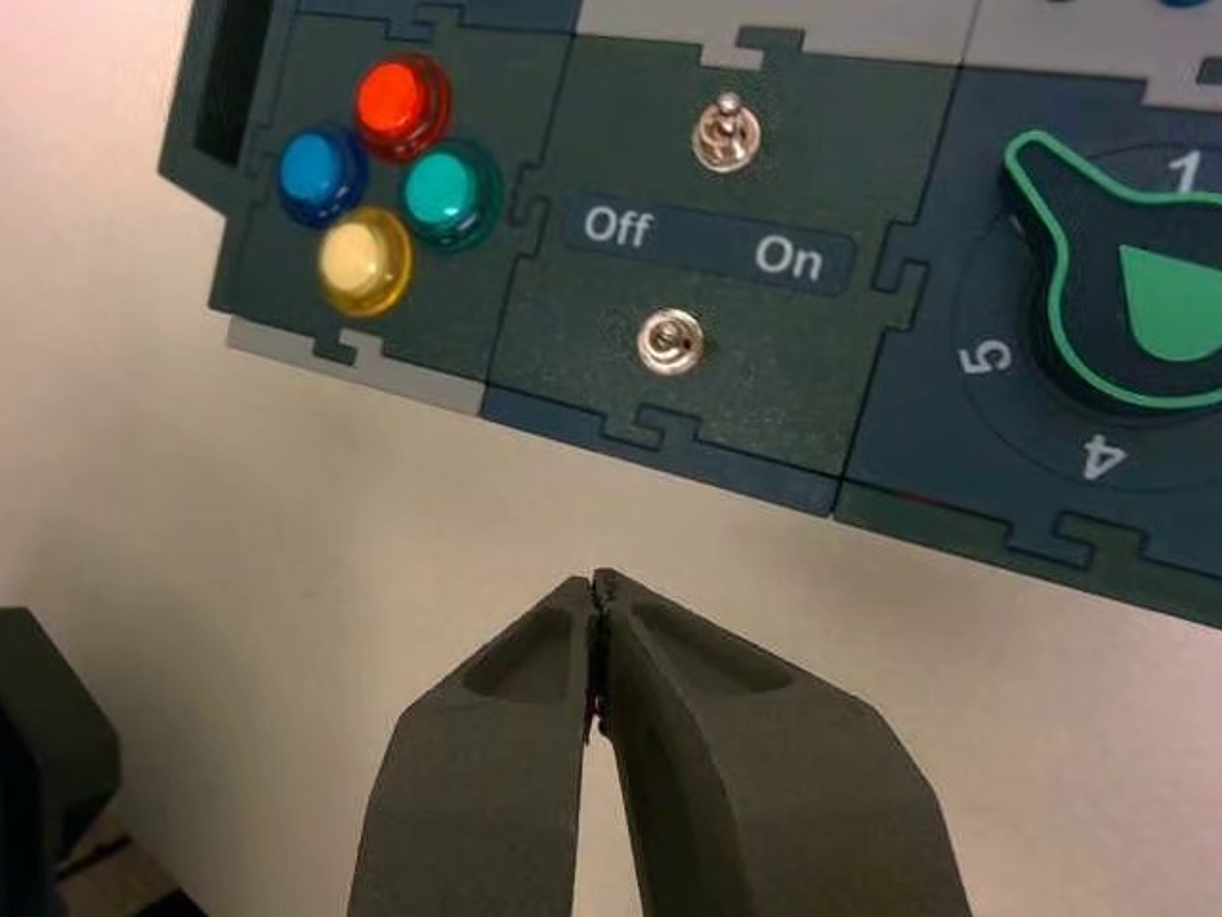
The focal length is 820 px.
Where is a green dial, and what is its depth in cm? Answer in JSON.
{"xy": [1163, 287], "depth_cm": 15.6}
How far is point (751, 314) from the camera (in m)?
0.204
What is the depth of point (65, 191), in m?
0.431
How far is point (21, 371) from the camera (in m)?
0.442
